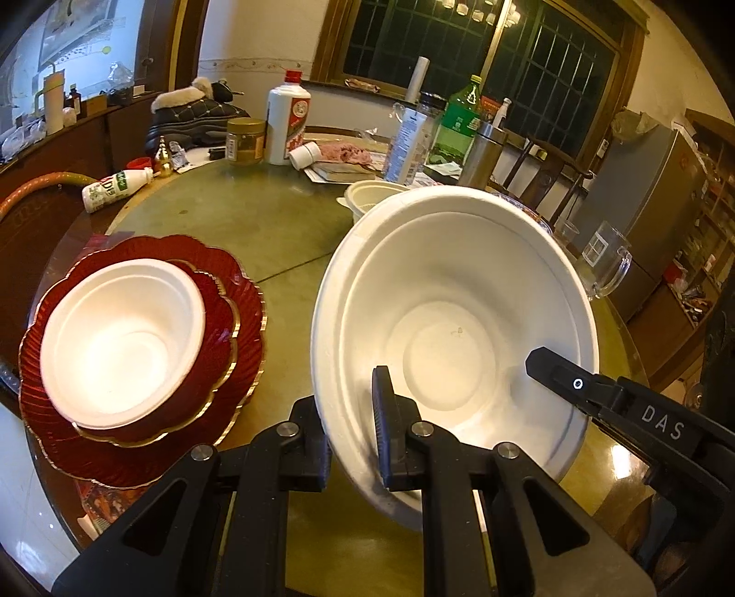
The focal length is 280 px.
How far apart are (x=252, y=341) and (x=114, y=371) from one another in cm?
12.0

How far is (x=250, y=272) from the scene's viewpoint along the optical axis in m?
0.306

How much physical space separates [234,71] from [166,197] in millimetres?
1610

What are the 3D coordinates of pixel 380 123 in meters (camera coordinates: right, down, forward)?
(0.155, -1.041, 1.424)

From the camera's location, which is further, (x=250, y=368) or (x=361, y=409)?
(x=250, y=368)

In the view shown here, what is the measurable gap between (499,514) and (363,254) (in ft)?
0.306

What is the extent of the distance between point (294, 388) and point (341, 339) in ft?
0.519

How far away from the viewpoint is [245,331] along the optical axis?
0.176 m

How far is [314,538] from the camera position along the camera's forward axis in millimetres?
147

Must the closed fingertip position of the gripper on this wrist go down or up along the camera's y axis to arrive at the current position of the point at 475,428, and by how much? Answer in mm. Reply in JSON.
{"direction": "down", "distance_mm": 36}

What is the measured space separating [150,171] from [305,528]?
1.850 ft

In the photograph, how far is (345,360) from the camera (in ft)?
0.304

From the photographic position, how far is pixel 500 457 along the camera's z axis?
62 mm

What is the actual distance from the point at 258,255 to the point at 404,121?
1.067 feet

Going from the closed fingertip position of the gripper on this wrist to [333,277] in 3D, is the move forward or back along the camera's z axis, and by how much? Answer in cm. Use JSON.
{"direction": "back", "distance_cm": 3.8}

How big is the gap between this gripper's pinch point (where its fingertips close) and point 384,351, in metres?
0.019

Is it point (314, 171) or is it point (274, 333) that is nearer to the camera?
point (274, 333)

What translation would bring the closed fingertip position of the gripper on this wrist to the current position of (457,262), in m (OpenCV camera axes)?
(0.055, -0.055, 0.012)

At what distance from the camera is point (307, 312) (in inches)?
11.33

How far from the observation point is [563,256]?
12.2cm

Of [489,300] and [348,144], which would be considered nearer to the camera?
[489,300]

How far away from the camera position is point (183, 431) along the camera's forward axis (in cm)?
12.5

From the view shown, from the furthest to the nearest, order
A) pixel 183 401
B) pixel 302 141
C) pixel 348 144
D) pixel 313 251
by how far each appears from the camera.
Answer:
pixel 348 144 > pixel 302 141 > pixel 313 251 > pixel 183 401

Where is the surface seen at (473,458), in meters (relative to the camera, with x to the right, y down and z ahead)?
(0.035, 0.046, 0.069)

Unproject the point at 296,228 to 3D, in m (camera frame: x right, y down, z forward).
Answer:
(-0.081, -0.102, 0.383)

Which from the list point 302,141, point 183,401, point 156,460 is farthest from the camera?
point 302,141

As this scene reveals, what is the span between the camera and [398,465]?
0.218 ft
